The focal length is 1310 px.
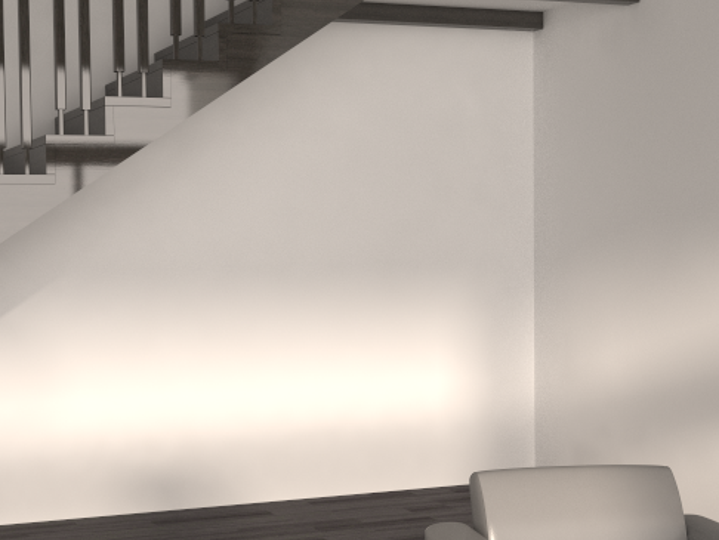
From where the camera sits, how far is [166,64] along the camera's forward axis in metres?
5.97

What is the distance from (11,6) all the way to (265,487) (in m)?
2.94

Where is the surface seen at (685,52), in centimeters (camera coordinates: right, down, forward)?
(162, -109, 682)

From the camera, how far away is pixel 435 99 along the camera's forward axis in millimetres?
7734

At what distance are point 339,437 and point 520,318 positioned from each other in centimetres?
136

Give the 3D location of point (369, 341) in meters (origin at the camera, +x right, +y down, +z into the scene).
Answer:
(0.05, 0.41, 7.57)

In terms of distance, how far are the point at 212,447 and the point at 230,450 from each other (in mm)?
107

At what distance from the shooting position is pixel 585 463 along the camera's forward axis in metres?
7.62

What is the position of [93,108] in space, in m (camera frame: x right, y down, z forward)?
(-1.23, -0.75, 6.02)

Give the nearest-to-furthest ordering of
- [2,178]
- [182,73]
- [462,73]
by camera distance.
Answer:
[2,178] → [182,73] → [462,73]

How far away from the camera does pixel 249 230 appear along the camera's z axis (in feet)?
23.7

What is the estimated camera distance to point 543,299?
796cm

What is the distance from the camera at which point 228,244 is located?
7182 millimetres

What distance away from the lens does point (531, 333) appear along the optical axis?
8.05 m

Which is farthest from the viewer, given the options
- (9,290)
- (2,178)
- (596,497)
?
(9,290)

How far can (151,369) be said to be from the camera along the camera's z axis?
22.9ft

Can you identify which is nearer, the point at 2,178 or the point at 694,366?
the point at 2,178

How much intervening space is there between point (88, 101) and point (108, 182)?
1.10m

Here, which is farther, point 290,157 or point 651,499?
point 290,157

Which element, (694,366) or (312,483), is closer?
(694,366)

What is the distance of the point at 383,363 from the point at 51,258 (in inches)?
80.4

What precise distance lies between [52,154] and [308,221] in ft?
6.50

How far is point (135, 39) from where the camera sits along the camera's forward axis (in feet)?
22.7
